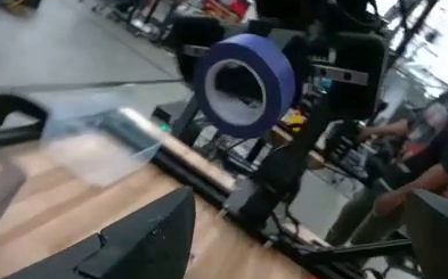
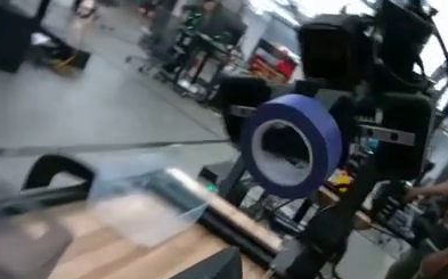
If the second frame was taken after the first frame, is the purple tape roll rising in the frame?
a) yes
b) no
b

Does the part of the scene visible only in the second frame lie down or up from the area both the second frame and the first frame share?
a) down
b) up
b

